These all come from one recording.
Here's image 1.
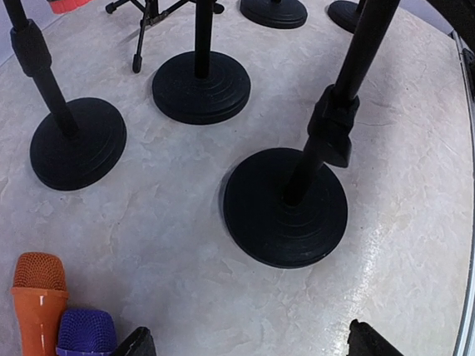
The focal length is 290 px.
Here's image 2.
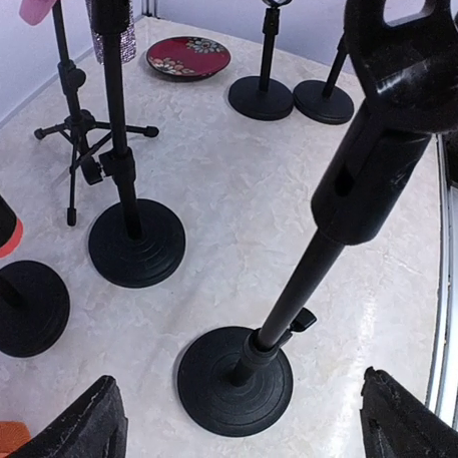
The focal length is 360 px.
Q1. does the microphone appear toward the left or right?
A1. Left.

